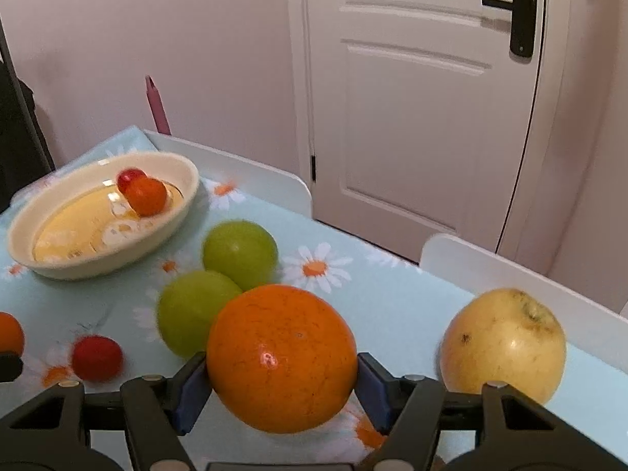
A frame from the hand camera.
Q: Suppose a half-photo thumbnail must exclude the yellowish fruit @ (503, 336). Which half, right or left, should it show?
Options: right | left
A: left
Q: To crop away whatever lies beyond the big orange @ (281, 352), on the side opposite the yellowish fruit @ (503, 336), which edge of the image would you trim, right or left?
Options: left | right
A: left
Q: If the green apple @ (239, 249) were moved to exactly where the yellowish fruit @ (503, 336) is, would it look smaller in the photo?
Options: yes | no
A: no
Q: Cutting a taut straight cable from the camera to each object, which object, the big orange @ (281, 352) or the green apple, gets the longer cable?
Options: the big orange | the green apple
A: the green apple
